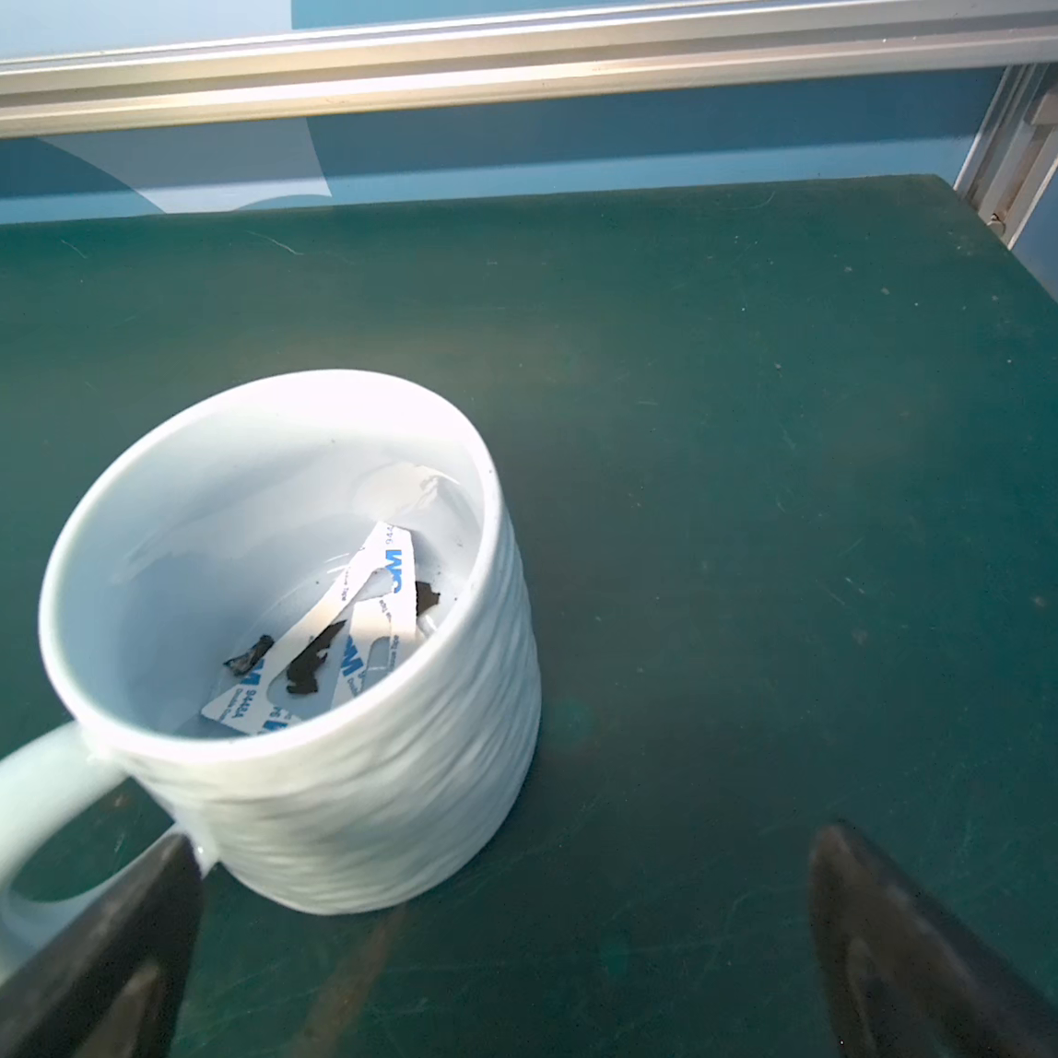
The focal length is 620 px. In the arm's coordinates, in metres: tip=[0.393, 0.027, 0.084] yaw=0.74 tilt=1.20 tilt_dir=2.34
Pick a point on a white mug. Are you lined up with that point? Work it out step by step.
White mug: at (364, 795)
Going straight down, the gripper lands at: (500, 950)
Offset right in the image ~ -0.022 m
Offset up in the image ~ 0.013 m
Image right, in the arm's axes = (cos(yaw), sin(yaw)) = (cos(0.74), sin(0.74)) = (0.738, 0.674)
Image up, in the arm's axes = (-sin(yaw), cos(yaw)) = (-0.674, 0.738)
Move = offset right * image right + offset up * image up = -0.022 * (0.738, 0.674) + 0.013 * (-0.674, 0.738) = (-0.025, -0.005) m
New position = tip + move = (0.393, 0.027) + (-0.025, -0.005) = (0.368, 0.022) m
Distance to move = sqrt((-0.025)**2 + (-0.005)**2) = 0.025 m
Lined up (within 0.02 m)? 0.025 >= 0.02, so no
